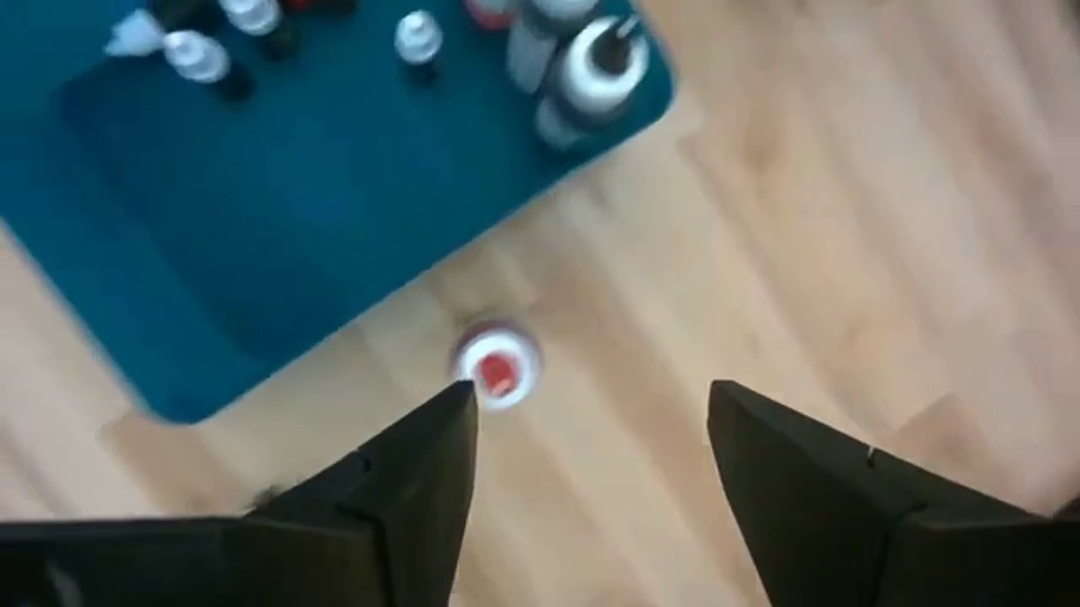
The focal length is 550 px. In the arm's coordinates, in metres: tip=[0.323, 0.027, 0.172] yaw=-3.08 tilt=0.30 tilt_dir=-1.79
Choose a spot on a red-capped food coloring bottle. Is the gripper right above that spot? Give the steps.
Red-capped food coloring bottle: pixel (496, 351)
Spot straight below the gripper: (532, 316)
Error right in the picture: about -0.019 m
Error up in the picture: about -0.018 m
Picture right, in the arm's axes = (cos(yaw), sin(yaw)) = (cos(-3.08), sin(-3.08)) = (-0.998, -0.062)
Picture up, in the arm's axes = (-sin(yaw), cos(yaw)) = (0.062, -0.998)
Move = error right * picture right + error up * picture up = -0.019 * (-0.998, -0.062) + (-0.018) * (0.062, -0.998) = (0.018, 0.019) m
New position = tip + move = (0.323, 0.027) + (0.018, 0.019) = (0.341, 0.046) m
Distance to move = sqrt(0.018^2 + 0.019^2) = 0.026 m
Lined up (within 0.02 m)? 0.026 >= 0.02, so no
